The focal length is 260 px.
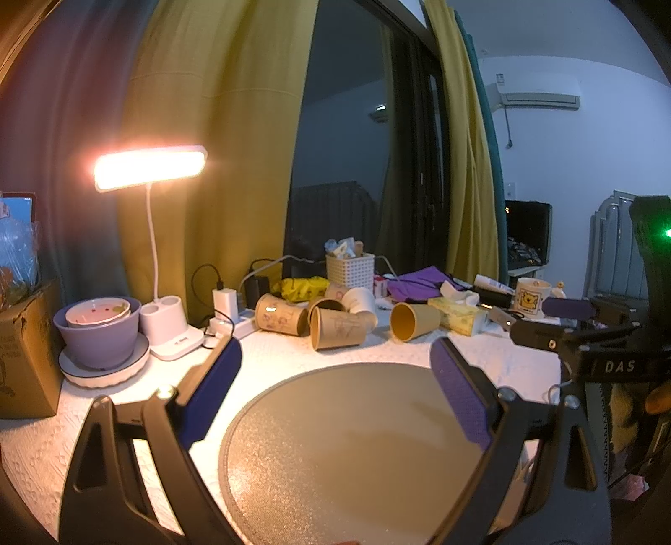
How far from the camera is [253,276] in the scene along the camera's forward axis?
1.694 ft

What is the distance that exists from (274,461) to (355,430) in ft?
0.30

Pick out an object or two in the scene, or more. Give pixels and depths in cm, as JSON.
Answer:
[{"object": "grey round mat", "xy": [352, 453], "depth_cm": 19.9}, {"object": "counter", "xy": [294, 352], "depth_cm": 40.7}]

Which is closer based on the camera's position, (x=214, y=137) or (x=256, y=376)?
(x=256, y=376)

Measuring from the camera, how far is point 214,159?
43.4 cm

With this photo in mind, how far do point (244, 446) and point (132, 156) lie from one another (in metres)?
0.34

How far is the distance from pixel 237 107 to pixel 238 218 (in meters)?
0.23

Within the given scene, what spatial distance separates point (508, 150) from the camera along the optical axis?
1632mm

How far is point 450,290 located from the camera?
49.0cm

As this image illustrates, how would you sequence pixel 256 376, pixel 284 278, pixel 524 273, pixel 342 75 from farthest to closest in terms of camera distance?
pixel 524 273, pixel 342 75, pixel 284 278, pixel 256 376

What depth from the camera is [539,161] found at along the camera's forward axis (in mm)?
1446

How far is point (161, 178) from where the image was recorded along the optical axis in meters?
0.26

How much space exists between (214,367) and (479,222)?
130.9 centimetres

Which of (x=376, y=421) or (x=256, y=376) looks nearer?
(x=376, y=421)

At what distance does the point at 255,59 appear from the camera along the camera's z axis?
38.0 centimetres

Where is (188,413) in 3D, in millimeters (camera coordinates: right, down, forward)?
(-48, 47, 66)

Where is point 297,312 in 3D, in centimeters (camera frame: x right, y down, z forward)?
(-6.6, 7.2, 45.4)

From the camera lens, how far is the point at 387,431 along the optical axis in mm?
226
